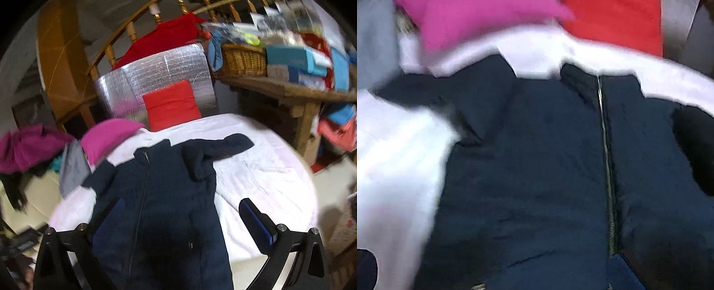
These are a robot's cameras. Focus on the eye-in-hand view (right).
How far is the jacket at pixel column 536, row 223 from me, looking through this camera?
Answer:
about 31 centimetres
Estimate the camera's range to the zip at pixel column 606, row 156.
Answer:
about 43 centimetres
Checking: how far is the surface at column 392, row 134 from my camera right now?
Answer:
about 41 centimetres
Say the depth of the surface at column 598, row 122.
Answer:
about 48 centimetres
I'd like the distance from the camera to the surface at column 402, row 167.
Answer:
about 37 centimetres
If I'm looking through this camera, how far away is the magenta garment at pixel column 479, row 3?
Answer:
about 54 centimetres
Give the range difference of the surface at column 677, row 18 relative to the surface at column 536, row 238.
Answer:
about 64 centimetres
If I'm looking through this camera, how far away is the surface at column 437, row 262?
Answer:
about 26 centimetres
